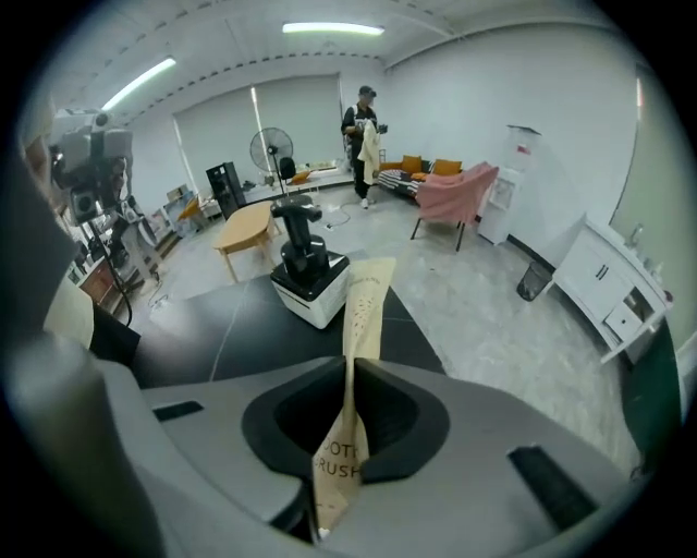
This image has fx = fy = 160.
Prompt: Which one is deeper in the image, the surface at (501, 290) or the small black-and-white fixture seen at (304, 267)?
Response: the surface at (501, 290)

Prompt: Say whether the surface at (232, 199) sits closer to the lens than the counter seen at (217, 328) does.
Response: nope

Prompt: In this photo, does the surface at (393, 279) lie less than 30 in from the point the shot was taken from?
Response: nope

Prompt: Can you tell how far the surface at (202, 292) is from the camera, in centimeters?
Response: approximately 138.4 cm

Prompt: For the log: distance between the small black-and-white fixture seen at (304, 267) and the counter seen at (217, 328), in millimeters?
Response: approximately 188 mm

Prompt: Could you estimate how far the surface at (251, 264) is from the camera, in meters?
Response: approximately 1.660 m

